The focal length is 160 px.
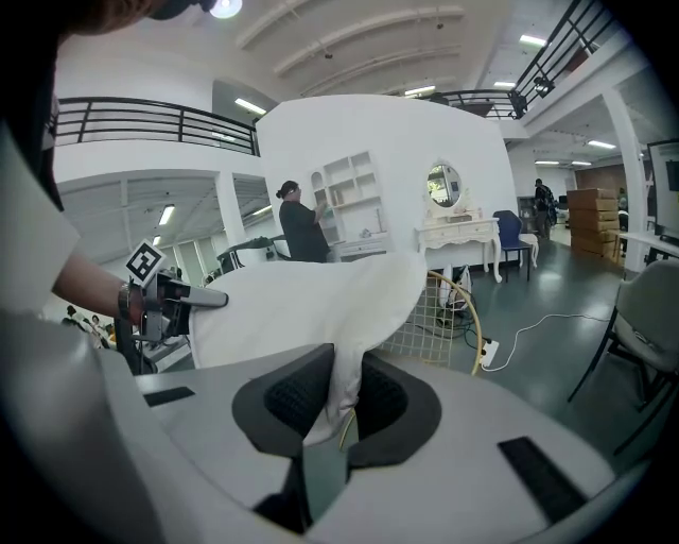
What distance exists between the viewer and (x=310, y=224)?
1595mm

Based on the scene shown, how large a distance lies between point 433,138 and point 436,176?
53.2cm

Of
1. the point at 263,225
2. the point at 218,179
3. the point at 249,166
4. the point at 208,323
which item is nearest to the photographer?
the point at 208,323

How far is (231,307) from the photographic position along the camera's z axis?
0.234 metres

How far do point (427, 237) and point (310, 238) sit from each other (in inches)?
51.30

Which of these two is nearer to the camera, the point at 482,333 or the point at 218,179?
the point at 482,333

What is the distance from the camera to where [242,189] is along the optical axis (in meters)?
3.490

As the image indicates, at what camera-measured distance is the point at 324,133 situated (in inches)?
82.37

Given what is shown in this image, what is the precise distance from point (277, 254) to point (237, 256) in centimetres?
55.1

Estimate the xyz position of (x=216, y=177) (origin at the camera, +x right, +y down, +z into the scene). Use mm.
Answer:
(-2050, -1482, 2053)

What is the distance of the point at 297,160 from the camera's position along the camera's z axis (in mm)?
2421

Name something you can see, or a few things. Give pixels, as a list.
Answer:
- cushion [297, 302]

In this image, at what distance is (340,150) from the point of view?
2.100 meters

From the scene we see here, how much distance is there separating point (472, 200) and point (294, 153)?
9.369 ft

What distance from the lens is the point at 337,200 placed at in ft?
7.325

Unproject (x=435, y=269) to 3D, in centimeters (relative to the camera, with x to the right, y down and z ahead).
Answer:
(136.4, 2.5, 211.6)

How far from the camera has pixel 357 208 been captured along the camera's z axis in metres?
2.275

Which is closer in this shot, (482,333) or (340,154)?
(482,333)
